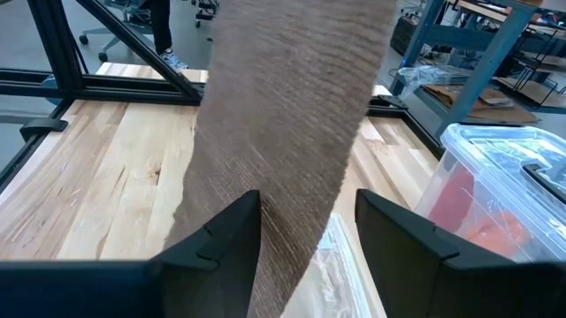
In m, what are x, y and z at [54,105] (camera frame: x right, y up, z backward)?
(-0.458, 0.106, -0.573)

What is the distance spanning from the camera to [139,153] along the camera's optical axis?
0.469 m

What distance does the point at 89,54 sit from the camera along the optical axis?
7.581 ft

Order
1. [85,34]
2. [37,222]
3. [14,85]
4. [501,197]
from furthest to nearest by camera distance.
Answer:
[85,34] → [14,85] → [37,222] → [501,197]

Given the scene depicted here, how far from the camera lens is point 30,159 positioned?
42.1 cm

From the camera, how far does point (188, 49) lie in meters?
2.717

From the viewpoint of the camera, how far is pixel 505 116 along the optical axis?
1.620 metres

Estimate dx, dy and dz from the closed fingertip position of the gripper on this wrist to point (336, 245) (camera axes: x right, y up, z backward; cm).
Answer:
(6.4, -10.0, -28.1)

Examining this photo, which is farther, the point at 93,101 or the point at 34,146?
the point at 93,101

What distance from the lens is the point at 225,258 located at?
61 millimetres

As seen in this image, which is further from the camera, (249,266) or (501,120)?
(501,120)

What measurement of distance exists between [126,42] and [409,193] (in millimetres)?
569

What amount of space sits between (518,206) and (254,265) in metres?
0.305

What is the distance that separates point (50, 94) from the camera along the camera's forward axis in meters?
0.544

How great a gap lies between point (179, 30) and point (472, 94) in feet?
9.212

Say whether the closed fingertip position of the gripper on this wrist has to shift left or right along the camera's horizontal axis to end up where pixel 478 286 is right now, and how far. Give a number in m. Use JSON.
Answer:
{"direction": "right", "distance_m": 0.024}

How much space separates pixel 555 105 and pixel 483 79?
3.042 ft

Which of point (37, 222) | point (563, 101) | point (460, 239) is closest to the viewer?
point (460, 239)

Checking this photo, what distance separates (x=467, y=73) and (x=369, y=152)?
5.671 ft

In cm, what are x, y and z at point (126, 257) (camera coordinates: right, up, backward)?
(-18.0, -11.5, -32.9)

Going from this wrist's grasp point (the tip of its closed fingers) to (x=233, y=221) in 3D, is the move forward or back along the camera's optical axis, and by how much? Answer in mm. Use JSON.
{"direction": "back", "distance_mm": 31}

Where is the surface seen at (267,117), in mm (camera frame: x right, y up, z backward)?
(-6, 17, -120)

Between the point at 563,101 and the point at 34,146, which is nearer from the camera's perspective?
the point at 34,146

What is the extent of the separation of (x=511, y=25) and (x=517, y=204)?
4.450ft

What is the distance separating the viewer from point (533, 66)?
1877mm

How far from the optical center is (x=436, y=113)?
5.395 feet

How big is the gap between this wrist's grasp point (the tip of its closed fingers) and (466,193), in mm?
331
